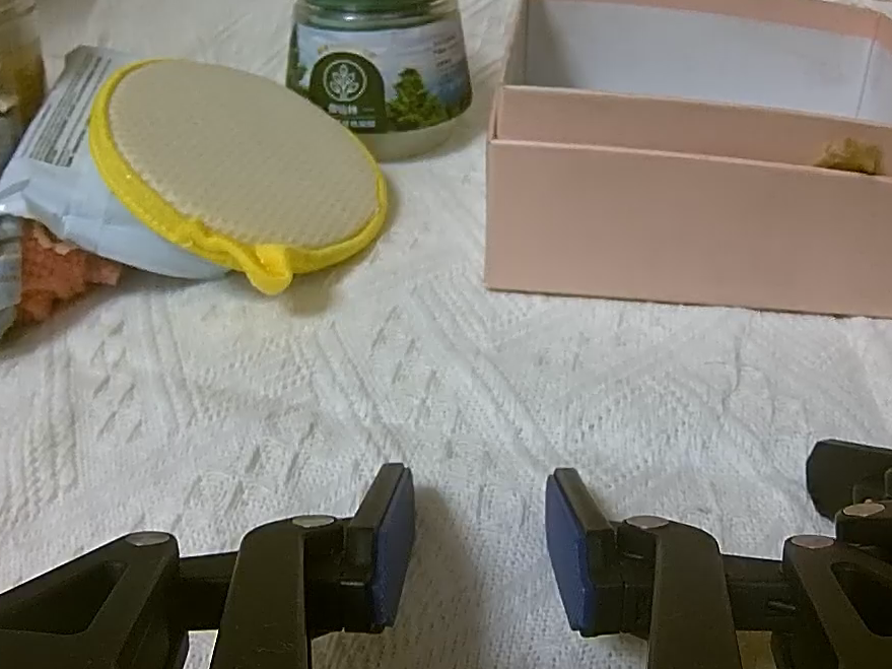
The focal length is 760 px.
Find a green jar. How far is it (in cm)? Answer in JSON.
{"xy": [379, 48], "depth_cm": 27.9}
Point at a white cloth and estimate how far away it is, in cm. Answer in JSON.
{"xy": [198, 410], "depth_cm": 18.6}
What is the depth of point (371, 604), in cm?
9.9
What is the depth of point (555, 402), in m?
0.192
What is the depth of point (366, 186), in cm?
26.2
